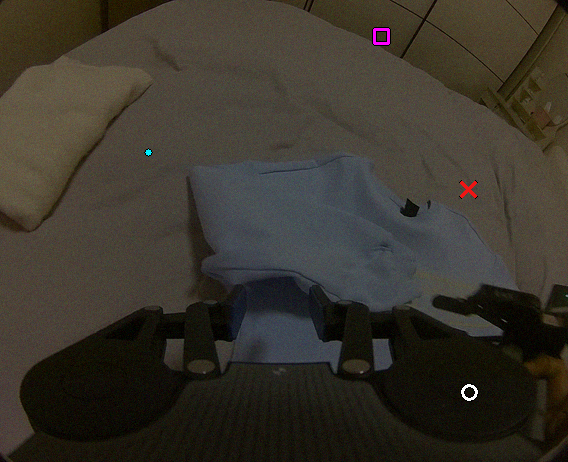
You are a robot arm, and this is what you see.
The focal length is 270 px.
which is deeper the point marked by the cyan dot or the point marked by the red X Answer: The point marked by the red X is further away.
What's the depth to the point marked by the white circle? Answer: About 4.2 cm.
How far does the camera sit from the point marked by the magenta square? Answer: That's 135.8 cm.
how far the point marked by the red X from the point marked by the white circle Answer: Around 62.6 cm, point to point.
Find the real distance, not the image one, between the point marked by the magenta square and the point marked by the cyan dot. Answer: 181.0 cm or so.
